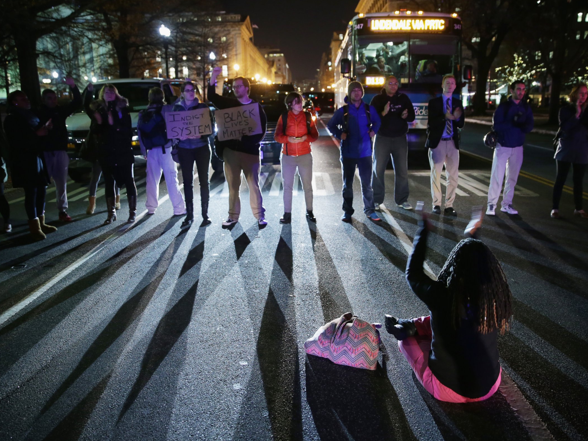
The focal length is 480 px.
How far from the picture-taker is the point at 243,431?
2829 millimetres

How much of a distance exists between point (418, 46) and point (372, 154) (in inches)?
304

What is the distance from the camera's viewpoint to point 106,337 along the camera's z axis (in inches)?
158

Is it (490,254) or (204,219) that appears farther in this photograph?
(204,219)

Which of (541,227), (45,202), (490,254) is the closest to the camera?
(490,254)

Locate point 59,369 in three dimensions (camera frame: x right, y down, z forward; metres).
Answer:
(-1.72, 1.09, 3.56)

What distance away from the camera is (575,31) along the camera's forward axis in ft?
104

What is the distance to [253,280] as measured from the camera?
5.25m

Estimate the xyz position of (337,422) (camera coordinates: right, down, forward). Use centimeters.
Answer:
(26, 122, 290)

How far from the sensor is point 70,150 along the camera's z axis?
39.9 ft

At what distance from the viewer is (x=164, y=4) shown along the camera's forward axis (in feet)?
84.1

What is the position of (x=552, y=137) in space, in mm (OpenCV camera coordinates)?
(12324, -3973, 22896)

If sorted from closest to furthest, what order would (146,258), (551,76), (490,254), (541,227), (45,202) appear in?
(490,254)
(146,258)
(541,227)
(45,202)
(551,76)

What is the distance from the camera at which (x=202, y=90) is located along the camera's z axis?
53.3 m

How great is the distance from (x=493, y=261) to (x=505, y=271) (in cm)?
289

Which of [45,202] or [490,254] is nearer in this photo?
[490,254]

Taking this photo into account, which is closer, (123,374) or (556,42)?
(123,374)

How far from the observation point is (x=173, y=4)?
88.1 feet

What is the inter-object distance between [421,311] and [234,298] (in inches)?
70.3

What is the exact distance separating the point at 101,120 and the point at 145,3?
55.6 feet

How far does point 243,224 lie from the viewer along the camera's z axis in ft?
24.9

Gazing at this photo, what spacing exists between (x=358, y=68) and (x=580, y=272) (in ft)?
33.4

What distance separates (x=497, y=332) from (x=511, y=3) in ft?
115
